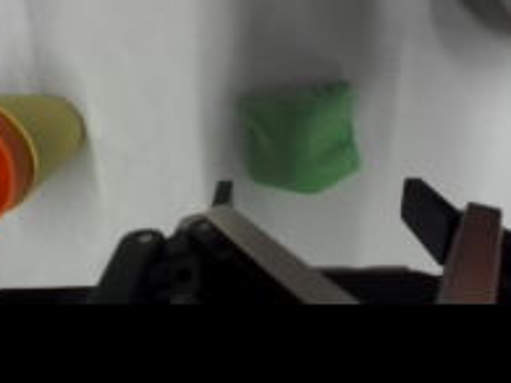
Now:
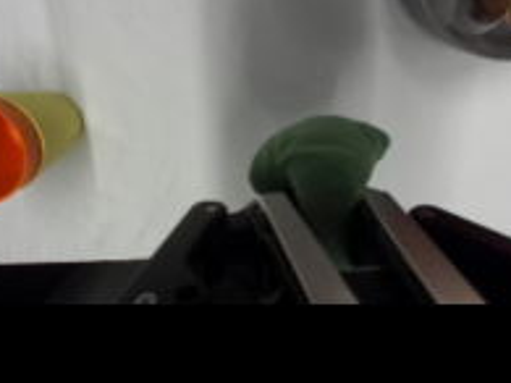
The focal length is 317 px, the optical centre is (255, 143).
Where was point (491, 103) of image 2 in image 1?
out of view
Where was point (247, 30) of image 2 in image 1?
[273, 22]
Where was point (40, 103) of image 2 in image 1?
[33, 109]
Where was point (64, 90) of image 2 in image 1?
[63, 93]
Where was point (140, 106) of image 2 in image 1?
[149, 111]
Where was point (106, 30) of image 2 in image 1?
[110, 24]
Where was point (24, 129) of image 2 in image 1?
[13, 140]
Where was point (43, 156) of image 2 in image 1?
[35, 171]
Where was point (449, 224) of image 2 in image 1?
on the gripper
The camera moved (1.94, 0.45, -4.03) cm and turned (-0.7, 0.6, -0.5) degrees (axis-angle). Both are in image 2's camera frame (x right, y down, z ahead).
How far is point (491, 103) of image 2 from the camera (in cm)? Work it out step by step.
In image 1: out of view, so can't triangulate
Depth by eye ≈ 32.0 cm
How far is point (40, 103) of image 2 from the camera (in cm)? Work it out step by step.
In image 1: (33, 109)
Lens distortion: small
Corrected for the turn = (33, 109) rotated by (0.7, -0.6, 0.5) degrees = (28, 103)
Shift in x = 28 - 40 = -12 px
Pixels from centre = 28 - 255 = -227 px
Depth = (focal length * move right - pixels from centre * move ahead) / shift = (317 * 1.94 - (-227) * (-4.03)) / (-12) = (614.98 - 914.81) / (-12) = -299.83 / (-12) = 25.0 cm
